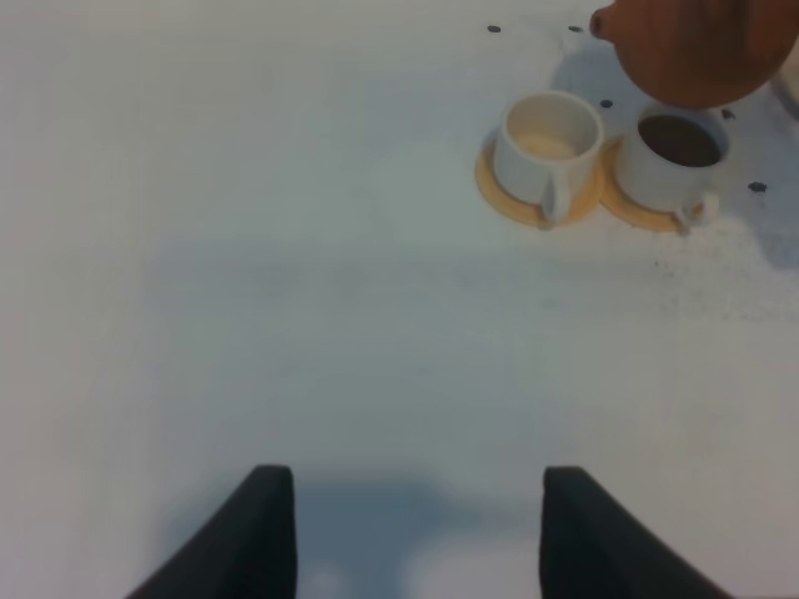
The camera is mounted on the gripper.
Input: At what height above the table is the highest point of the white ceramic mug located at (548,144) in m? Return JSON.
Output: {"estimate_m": 0.045}
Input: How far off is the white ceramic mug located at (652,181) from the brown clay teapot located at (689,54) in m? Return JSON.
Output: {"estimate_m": 0.092}
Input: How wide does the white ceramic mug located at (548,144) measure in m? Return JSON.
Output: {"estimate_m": 0.052}
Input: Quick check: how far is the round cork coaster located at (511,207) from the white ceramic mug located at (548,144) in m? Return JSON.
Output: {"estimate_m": 0.045}
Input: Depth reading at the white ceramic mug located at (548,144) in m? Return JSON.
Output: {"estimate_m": 0.430}
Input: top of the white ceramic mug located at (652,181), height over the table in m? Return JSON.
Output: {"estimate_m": 0.041}
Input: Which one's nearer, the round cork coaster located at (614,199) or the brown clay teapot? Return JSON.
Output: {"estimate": "brown clay teapot"}
